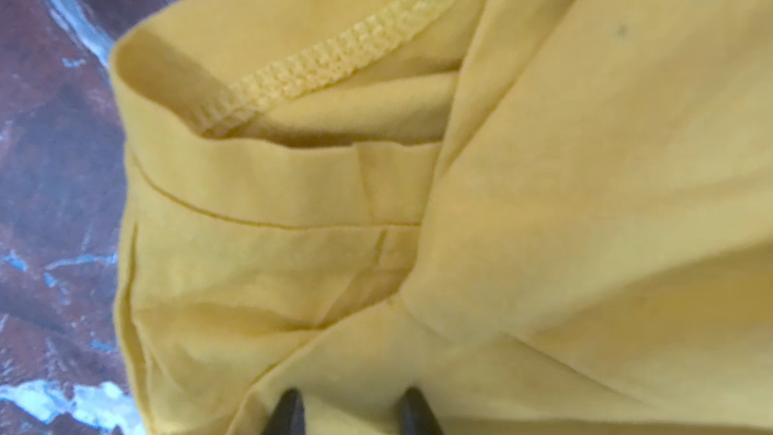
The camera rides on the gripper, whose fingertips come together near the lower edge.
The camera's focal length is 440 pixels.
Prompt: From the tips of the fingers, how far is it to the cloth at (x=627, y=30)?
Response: about 8.8 cm

